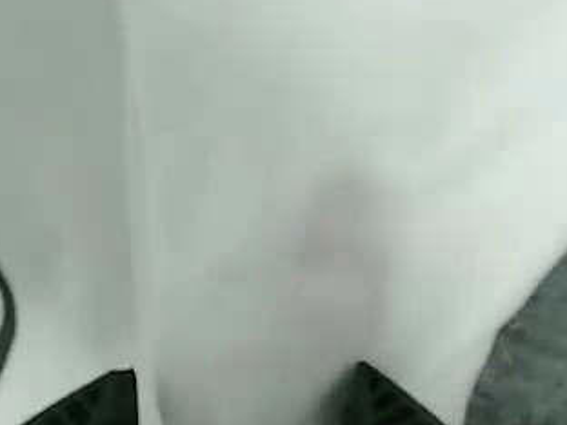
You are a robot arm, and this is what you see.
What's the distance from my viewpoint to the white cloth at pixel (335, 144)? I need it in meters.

0.138 meters

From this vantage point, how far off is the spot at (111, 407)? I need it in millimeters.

116 millimeters

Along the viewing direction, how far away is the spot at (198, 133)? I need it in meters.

0.139 meters

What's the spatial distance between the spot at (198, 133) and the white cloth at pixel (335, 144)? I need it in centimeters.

2.3 centimeters

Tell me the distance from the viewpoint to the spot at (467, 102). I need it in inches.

5.4 inches

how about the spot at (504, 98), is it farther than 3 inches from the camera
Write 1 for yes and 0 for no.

1

